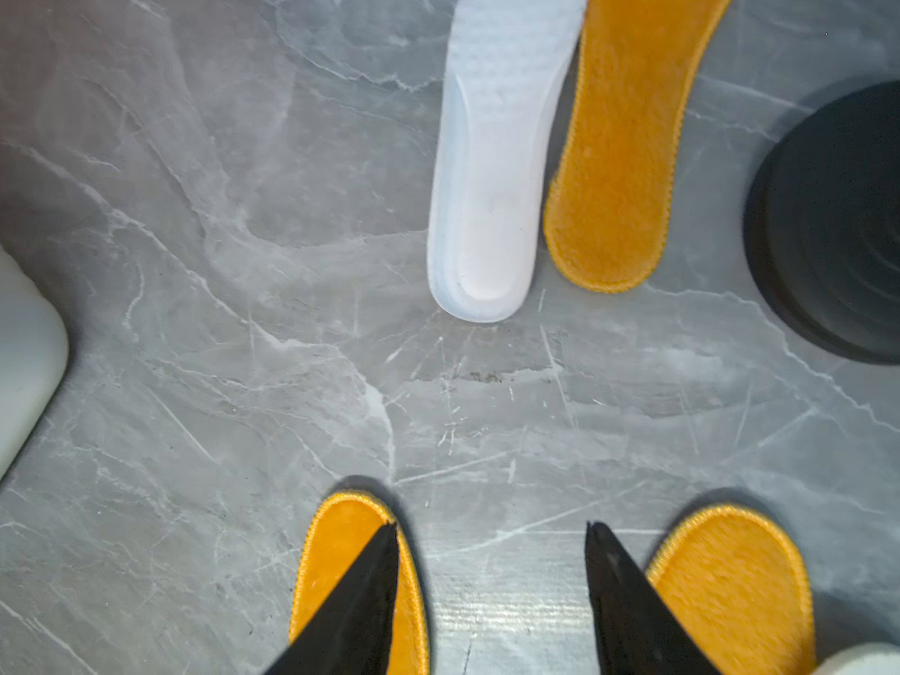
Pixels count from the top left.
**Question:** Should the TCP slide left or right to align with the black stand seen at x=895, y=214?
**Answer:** right

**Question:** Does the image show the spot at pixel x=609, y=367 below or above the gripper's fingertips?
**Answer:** above

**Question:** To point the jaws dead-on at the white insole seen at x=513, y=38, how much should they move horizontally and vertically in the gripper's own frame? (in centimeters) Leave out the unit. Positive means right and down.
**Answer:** [0.9, -12.8]

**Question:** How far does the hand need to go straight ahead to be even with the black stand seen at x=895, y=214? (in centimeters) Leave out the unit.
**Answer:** 10.0

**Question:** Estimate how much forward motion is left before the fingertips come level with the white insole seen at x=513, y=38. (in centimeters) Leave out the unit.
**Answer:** 18.6

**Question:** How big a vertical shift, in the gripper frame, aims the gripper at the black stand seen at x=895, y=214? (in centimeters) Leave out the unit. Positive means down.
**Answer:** -5.8

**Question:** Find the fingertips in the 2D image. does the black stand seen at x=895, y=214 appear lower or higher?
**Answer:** higher

